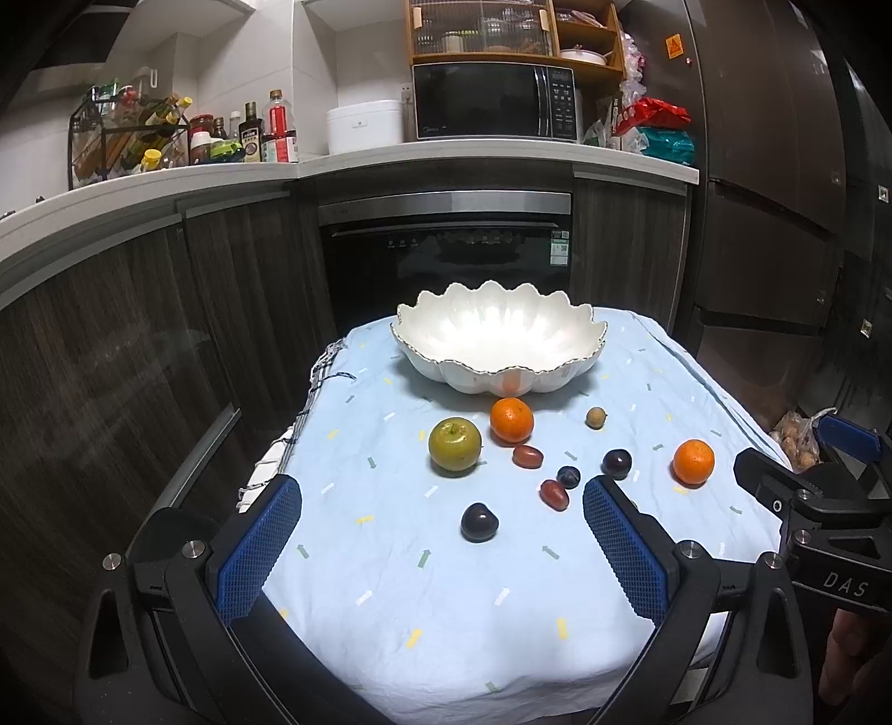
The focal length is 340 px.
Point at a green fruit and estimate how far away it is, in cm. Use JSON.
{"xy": [453, 444], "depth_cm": 28.5}
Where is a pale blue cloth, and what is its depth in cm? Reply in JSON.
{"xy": [428, 648], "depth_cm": 16.7}
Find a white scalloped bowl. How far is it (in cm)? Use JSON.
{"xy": [497, 341], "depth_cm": 50.8}
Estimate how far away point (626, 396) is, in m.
0.379
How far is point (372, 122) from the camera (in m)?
0.742
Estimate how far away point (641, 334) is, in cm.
50.4
